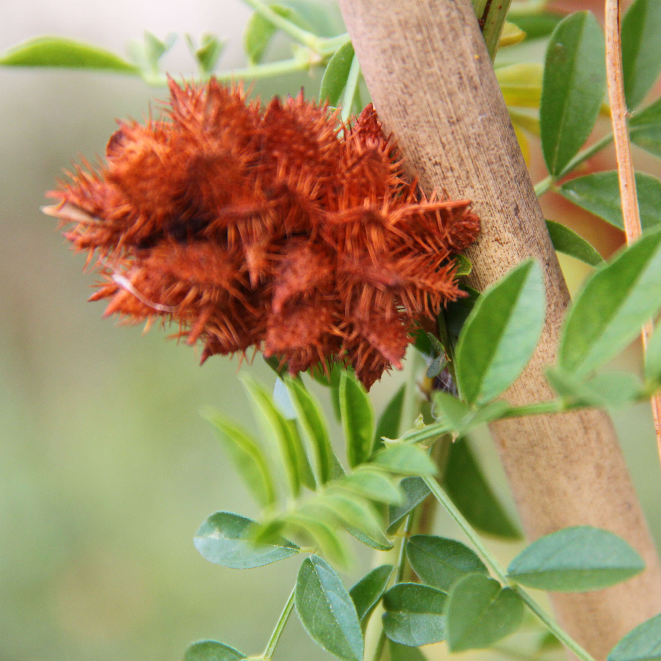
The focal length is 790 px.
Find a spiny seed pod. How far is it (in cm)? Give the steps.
Location: (266, 232)
Edge pixels: (60, 184), (453, 274)
Size in pixels = √((453 - 60)² + (274 - 184)²) = 403 px
Actual size ≈ 5.4 cm
Depth = focal length · actual size / size in pixels = 790 · 5.4 / 403 = 10.6 cm
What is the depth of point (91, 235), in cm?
10.6
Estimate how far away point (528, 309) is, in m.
0.096
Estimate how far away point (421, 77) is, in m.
0.111
